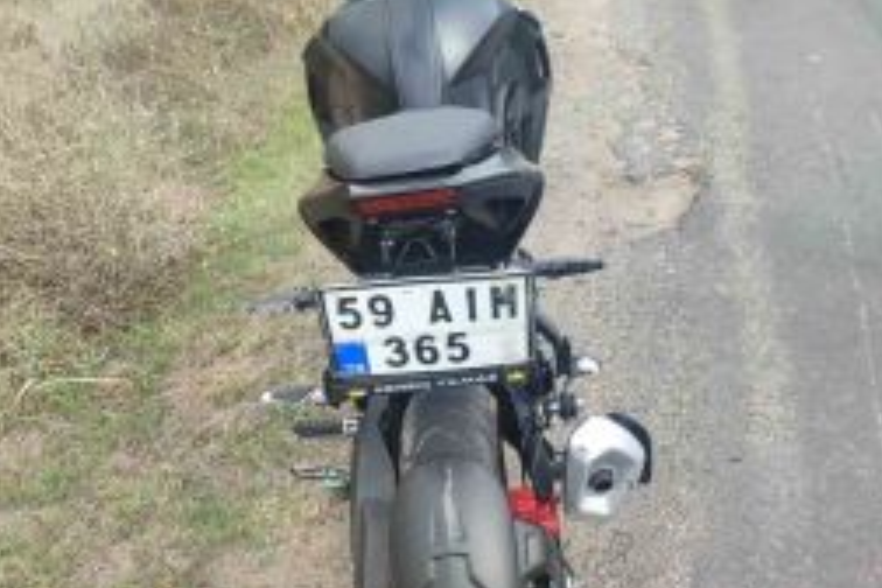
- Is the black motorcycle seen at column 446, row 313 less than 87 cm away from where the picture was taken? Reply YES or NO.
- NO
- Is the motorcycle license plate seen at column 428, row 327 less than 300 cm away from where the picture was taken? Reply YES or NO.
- YES
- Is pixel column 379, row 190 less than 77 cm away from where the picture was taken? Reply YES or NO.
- NO
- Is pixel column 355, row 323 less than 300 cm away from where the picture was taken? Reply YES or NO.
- YES
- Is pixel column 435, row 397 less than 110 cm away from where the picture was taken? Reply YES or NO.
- NO
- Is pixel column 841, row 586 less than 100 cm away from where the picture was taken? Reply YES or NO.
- NO
